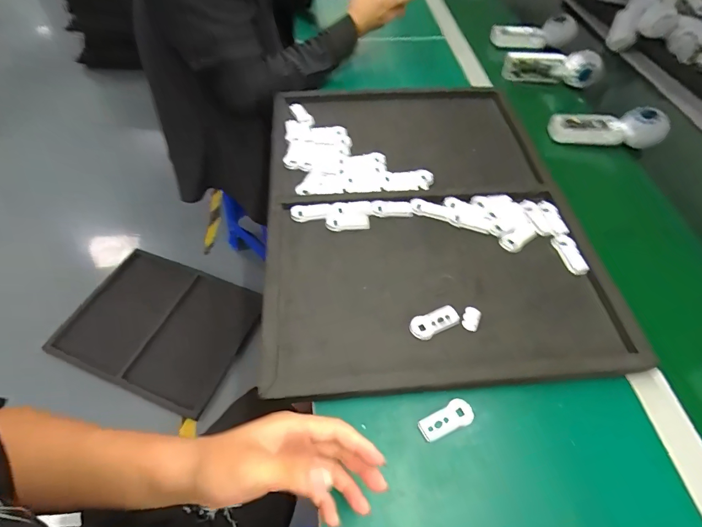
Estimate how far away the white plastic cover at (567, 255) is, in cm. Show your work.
Endpoints: (558, 235), (583, 275)
Real size ≈ 6.3 cm
Size in the image = √((583 − 558)² + (275 − 235)²) = 47 px
Focal length ≈ 380 px
Depth = focal length × real size ÷ size in the image = 380 × 6.3 ÷ 47 = 50.9 cm
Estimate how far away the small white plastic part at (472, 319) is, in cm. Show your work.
Endpoints: (474, 307), (467, 331)
Real size ≈ 2.8 cm
Size in the image = √((474 − 467)² + (331 − 307)²) = 25 px
Depth = focal length × real size ÷ size in the image = 380 × 2.8 ÷ 25 = 42.6 cm
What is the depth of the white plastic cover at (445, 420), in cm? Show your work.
Endpoints: (420, 432), (471, 406)
Real size ≈ 5.9 cm
Size in the image = √((471 − 420)² + (432 − 406)²) = 57 px
Depth = focal length × real size ÷ size in the image = 380 × 5.9 ÷ 57 = 39.3 cm
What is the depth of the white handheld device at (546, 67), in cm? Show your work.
Endpoints: (501, 71), (604, 69)
Real size ≈ 20.8 cm
Size in the image = √((604 − 501)² + (71 − 69)²) = 103 px
Depth = focal length × real size ÷ size in the image = 380 × 20.8 ÷ 103 = 76.7 cm
